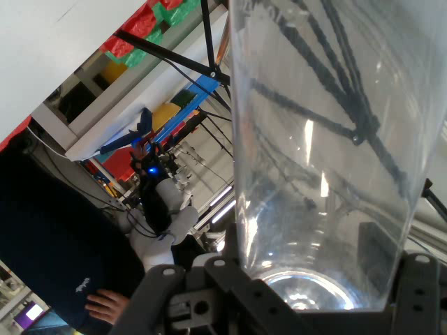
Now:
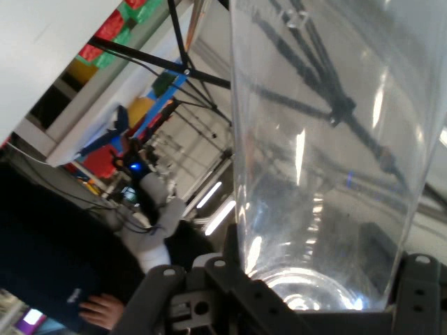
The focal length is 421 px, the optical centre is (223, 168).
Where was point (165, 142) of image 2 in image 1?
[187, 152]
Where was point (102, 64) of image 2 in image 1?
[131, 63]
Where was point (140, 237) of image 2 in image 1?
[148, 241]
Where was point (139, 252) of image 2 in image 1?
[146, 256]
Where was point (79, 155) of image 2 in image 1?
[98, 152]
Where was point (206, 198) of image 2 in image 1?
[221, 213]
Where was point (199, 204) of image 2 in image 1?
[214, 219]
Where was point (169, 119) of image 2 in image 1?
[194, 131]
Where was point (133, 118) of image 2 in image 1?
[157, 122]
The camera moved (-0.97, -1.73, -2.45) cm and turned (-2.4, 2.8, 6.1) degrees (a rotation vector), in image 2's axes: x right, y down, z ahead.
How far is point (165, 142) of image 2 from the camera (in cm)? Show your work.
Match in image 1: (187, 152)
Lens distortion: small
With the camera's turn undone = (187, 152) rotated by (2.4, -2.8, -6.1) degrees = (164, 139)
Shift in y = 139 - 142 = -3 px, too small to triangulate
Estimated depth ≈ 520.2 cm
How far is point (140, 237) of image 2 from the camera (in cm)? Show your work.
Match in image 1: (148, 241)
Lens distortion: small
With the camera's turn undone = (148, 241) rotated by (2.4, -2.8, -6.1) degrees = (134, 232)
Shift in x = 134 - 140 = -6 px, too small to triangulate
Estimated depth ≈ 137.5 cm
